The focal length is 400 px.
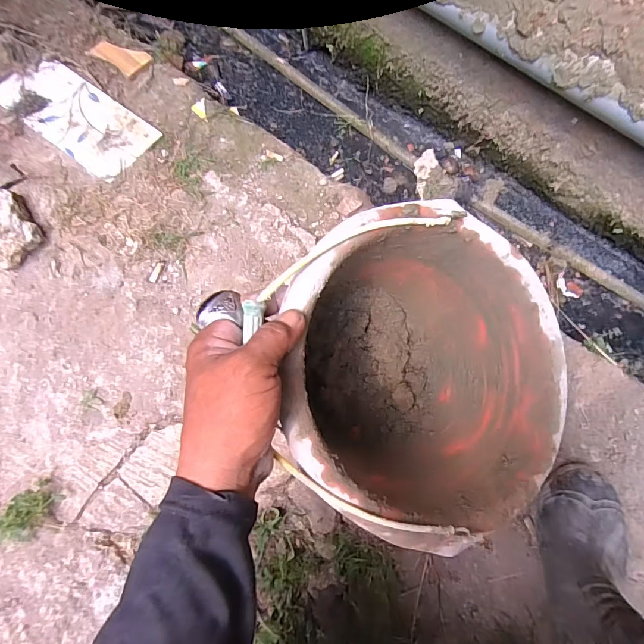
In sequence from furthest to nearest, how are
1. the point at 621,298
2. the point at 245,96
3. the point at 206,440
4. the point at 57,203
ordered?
the point at 245,96
the point at 621,298
the point at 57,203
the point at 206,440

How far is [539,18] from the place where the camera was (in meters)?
0.458

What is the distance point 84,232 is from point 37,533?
39.6 centimetres

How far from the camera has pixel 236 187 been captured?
59.7 centimetres

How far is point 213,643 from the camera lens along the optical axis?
20.4 cm

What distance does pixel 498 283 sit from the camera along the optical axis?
401 mm

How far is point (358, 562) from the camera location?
504 mm

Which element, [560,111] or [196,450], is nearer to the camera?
[196,450]

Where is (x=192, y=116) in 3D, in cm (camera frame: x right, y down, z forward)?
(-20.1, -31.8, 61.5)

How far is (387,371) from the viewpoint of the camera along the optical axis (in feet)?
1.610

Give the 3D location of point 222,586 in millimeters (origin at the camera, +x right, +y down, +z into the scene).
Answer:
(-53, 142, 212)

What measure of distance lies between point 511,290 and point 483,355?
3.47 inches

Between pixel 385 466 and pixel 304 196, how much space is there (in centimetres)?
39.6

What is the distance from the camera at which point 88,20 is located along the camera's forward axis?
2.080ft

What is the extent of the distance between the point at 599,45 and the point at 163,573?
0.638m

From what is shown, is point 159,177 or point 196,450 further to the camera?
point 159,177

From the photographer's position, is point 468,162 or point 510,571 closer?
point 510,571

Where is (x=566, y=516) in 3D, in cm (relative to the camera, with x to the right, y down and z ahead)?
(29.4, 23.4, 47.6)

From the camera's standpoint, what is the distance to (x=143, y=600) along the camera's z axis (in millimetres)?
195

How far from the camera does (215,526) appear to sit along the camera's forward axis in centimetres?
21.1

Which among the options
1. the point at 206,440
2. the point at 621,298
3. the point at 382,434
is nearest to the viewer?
the point at 206,440

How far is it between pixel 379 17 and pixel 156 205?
45.2 centimetres

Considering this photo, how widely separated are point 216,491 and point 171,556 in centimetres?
3.5
